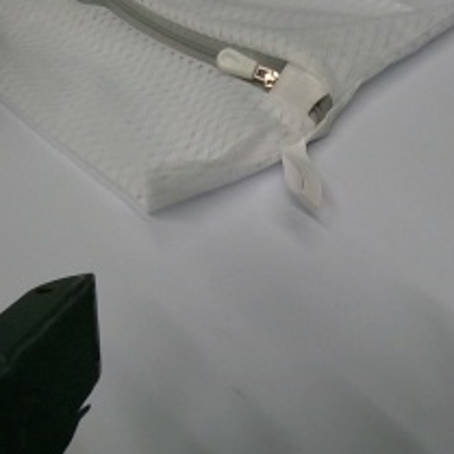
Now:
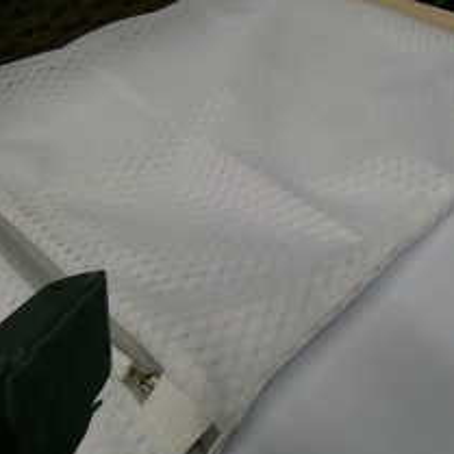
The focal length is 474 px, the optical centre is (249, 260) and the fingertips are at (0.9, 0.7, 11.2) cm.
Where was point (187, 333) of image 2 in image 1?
[304, 39]
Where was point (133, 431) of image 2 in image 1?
[264, 105]
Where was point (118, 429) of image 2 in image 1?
[252, 102]
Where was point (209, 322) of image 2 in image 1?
[320, 34]
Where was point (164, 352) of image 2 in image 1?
[286, 51]
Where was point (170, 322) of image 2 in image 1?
[288, 34]
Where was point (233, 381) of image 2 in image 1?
[341, 71]
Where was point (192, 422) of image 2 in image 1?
[313, 90]
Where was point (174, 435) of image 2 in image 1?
[299, 100]
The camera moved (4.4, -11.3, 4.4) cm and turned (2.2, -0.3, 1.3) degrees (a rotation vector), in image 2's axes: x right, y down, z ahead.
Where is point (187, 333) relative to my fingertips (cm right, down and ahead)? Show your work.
Same point in image 1: (304, 39)
Lens distortion: small
Corrected for the turn = (304, 39) rotated by (-2.2, 0.3, -1.3) degrees = (301, 59)
Shift in y = 59 - 333 = -274 px
Pixels from centre = 59 - 260 = -201 px
Depth = (focal length * move down - pixels from centre * move ahead) / shift = (474 * (-11.3) - (-201) * 4.4) / (-274) = (-5356.2 - (-884.4)) / (-274) = -4471.8 / (-274) = 16.3 cm
Right of the camera = (x - centre x) * depth / focal length = (187 - 249) * 16.3 / 474 = -2.1 cm
Down from the camera = (y - centre y) * depth / focal length = (333 - 260) * 16.3 / 474 = 2.5 cm
Offset = (right, down, depth) - fingertips = (-2.1, 2.5, 16.3) - (0.9, 0.7, 11.2) = (-3.0, 1.8, 5.1) cm
Between the fingers? no
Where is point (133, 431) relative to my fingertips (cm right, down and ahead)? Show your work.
Same point in image 1: (264, 105)
Lens distortion: small
Corrected for the turn = (264, 105) rotated by (-2.2, 0.3, -1.3) degrees = (263, 125)
Shift in y = 125 - 431 = -306 px
Pixels from centre = 125 - 260 = -135 px
Depth = (focal length * move down - pixels from centre * move ahead) / shift = (474 * (-11.3) - (-135) * 4.4) / (-306) = (-5356.2 - (-594)) / (-306) = -4762.2 / (-306) = 15.6 cm
Right of the camera = (x - centre x) * depth / focal length = (133 - 249) * 15.6 / 474 = -3.8 cm
Down from the camera = (y - centre y) * depth / focal length = (431 - 260) * 15.6 / 474 = 5.6 cm
Offset = (right, down, depth) - fingertips = (-3.8, 5.6, 15.6) - (0.9, 0.7, 11.2) = (-4.7, 4.9, 4.4) cm
Between the fingers? no
